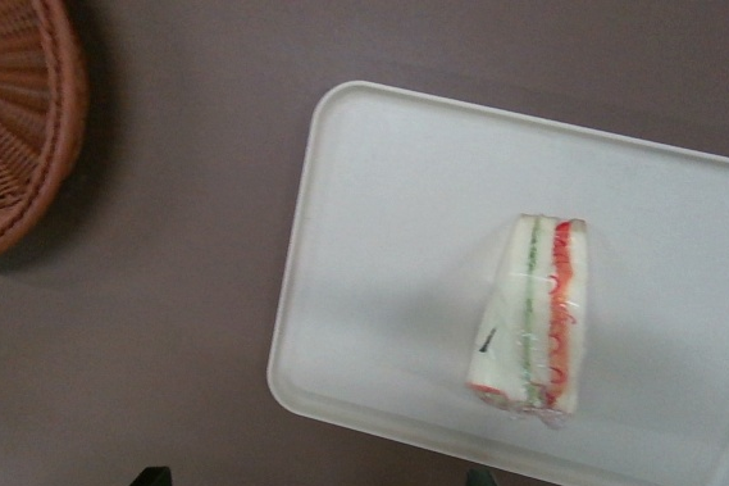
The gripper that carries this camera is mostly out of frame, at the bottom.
<question>Along the hand's up/down axis, how far is the basket @ (5, 123) from the gripper's pointing line?</question>
<answer>That's 16.3 cm up, gripper frame.</answer>
<question>distance left right from fingers to the basket @ (5, 123)?</question>
<answer>Maybe 26.8 cm left.</answer>
<question>find the forward offset of the basket @ (5, 123) from the fingertips along the tool axis</question>
<answer>Something like 26.2 cm.</answer>
